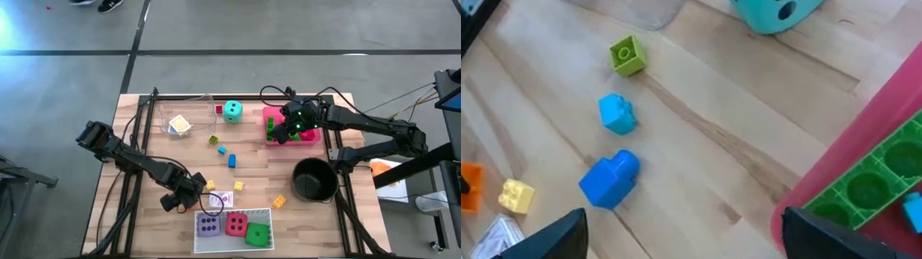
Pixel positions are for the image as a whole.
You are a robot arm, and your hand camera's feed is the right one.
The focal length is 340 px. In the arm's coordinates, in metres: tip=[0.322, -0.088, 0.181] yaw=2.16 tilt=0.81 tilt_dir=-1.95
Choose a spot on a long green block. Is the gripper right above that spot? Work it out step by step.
Long green block: pixel (899, 156)
Going straight down, the gripper lands at: (798, 252)
Error right in the picture ≈ 0.074 m
Error up in the picture ≈ 0.058 m
Picture right, in the arm's axes = (cos(yaw), sin(yaw)) = (cos(2.16), sin(2.16)) = (-0.556, 0.831)
Picture up, in the arm's axes = (-sin(yaw), cos(yaw)) = (-0.831, -0.556)
Move = error right × picture right + error up × picture up = 0.074 × (-0.556, 0.831) + 0.058 × (-0.831, -0.556) = (-0.089, 0.029) m
Goal = tip + move = (0.322, -0.088) + (-0.089, 0.029) = (0.233, -0.059) m
Length of the move = √((-0.089)² + 0.029²) = 0.094 m
Lined up (within 0.02 m)? 0.094 ≥ 0.02, so no
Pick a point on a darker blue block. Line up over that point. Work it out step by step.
Darker blue block: pixel (609, 181)
Going straight down, the gripper lands at: (798, 252)
Error right in the picture ≈ -0.155 m
Error up in the picture ≈ 0.066 m
Picture right, in the arm's axes = (cos(yaw), sin(yaw)) = (cos(2.16), sin(2.16)) = (-0.556, 0.831)
Picture up, in the arm's axes = (-sin(yaw), cos(yaw)) = (-0.831, -0.556)
Move = error right × picture right + error up × picture up = -0.155 × (-0.556, 0.831) + 0.066 × (-0.831, -0.556) = (0.031, -0.166) m
Goal = tip + move = (0.322, -0.088) + (0.031, -0.166) = (0.353, -0.254) m
Length of the move = √(0.031² + (-0.166)²) = 0.169 m
Lined up before moving (within 0.02 m)? 0.169 ≥ 0.02, so no
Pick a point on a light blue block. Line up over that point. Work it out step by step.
Light blue block: pixel (617, 113)
Going straight down, the gripper lands at: (798, 252)
Error right in the picture ≈ -0.149 m
Error up in the picture ≈ 0.136 m
Picture right, in the arm's axes = (cos(yaw), sin(yaw)) = (cos(2.16), sin(2.16)) = (-0.556, 0.831)
Picture up, in the arm's axes = (-sin(yaw), cos(yaw)) = (-0.831, -0.556)
Move = error right × picture right + error up × picture up = -0.149 × (-0.556, 0.831) + 0.136 × (-0.831, -0.556) = (-0.030, -0.199) m
Goal = tip + move = (0.322, -0.088) + (-0.030, -0.199) = (0.292, -0.287) m
Length of the move = √((-0.030)² + (-0.199)²) = 0.201 m
Lined up before moving (within 0.02 m)? 0.201 ≥ 0.02, so no
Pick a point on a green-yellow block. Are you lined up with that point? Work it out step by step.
Green-yellow block: pixel (625, 55)
Going straight down, the gripper lands at: (798, 252)
Error right in the picture ≈ -0.152 m
Error up in the picture ≈ 0.211 m
Picture right, in the arm's axes = (cos(yaw), sin(yaw)) = (cos(2.16), sin(2.16)) = (-0.556, 0.831)
Picture up, in the arm's axes = (-sin(yaw), cos(yaw)) = (-0.831, -0.556)
Move = error right × picture right + error up × picture up = -0.152 × (-0.556, 0.831) + 0.211 × (-0.831, -0.556) = (-0.091, -0.244) m
Goal = tip + move = (0.322, -0.088) + (-0.091, -0.244) = (0.231, -0.332) m
Length of the move = √((-0.091)² + (-0.244)²) = 0.260 m
Lined up (within 0.02 m)? 0.260 ≥ 0.02, so no
